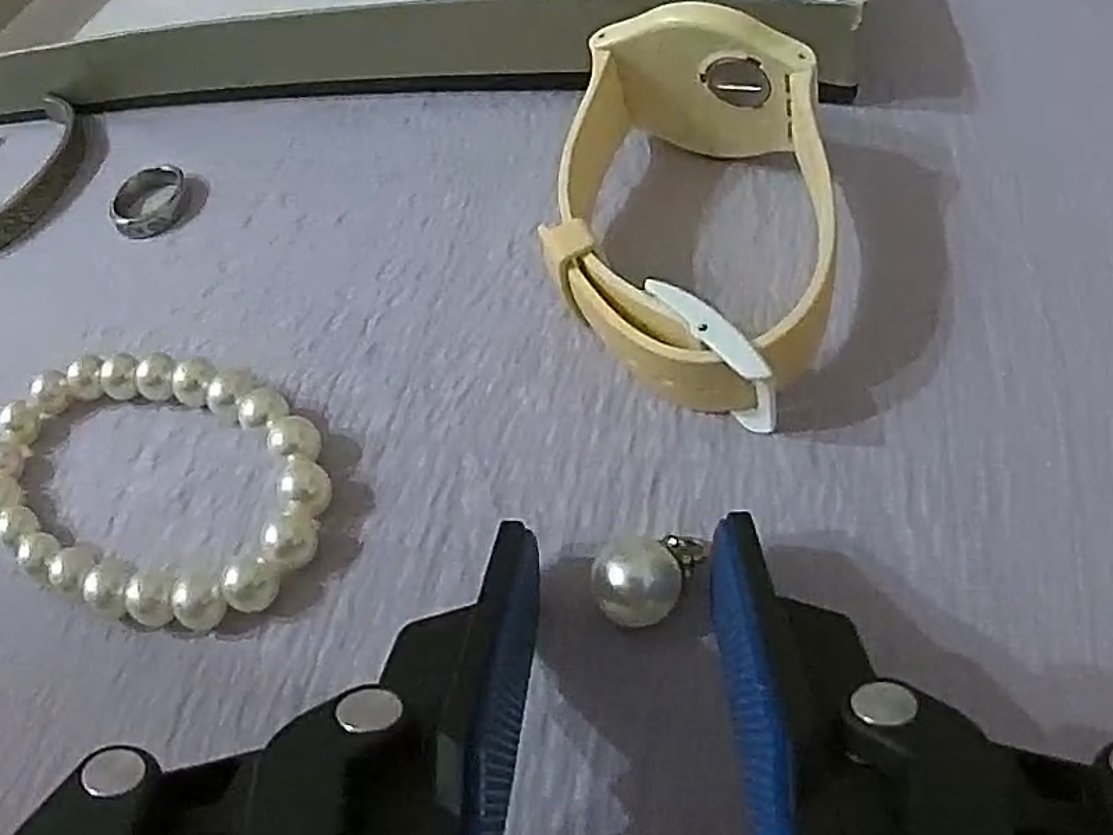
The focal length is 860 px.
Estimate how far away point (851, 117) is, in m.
0.202
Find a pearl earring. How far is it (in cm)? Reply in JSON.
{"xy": [639, 571], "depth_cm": 12.3}
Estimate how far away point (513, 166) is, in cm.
19.3
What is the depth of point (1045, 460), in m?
0.139
